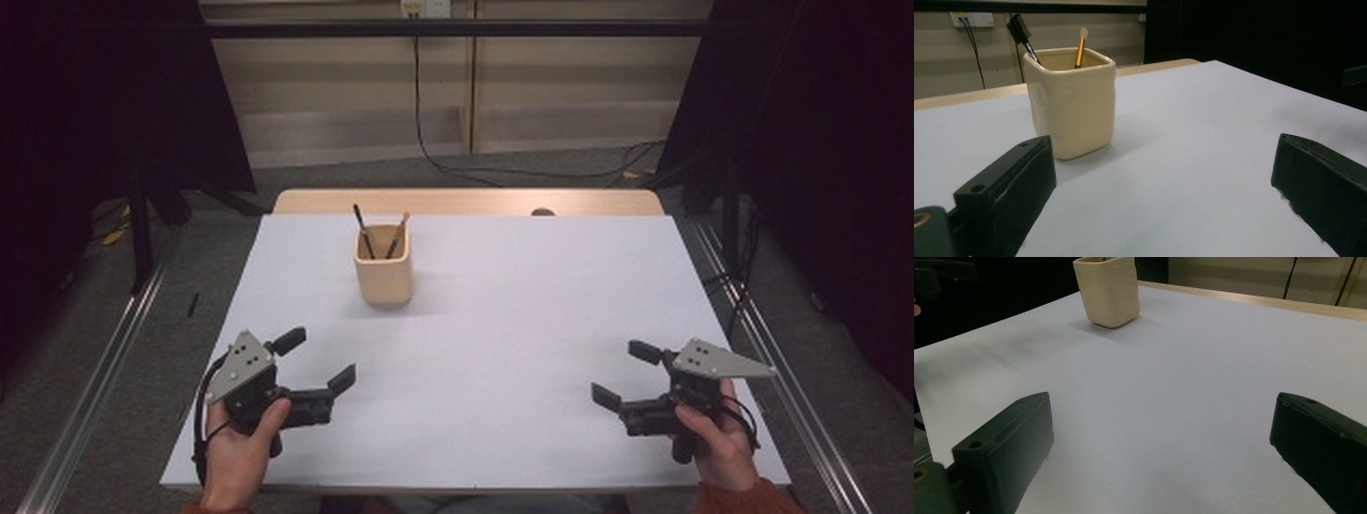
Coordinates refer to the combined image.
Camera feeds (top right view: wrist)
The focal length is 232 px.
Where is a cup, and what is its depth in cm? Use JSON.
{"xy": [1070, 102], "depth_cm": 23.1}
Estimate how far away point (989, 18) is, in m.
1.160
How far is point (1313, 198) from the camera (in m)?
0.072
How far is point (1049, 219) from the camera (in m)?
0.207
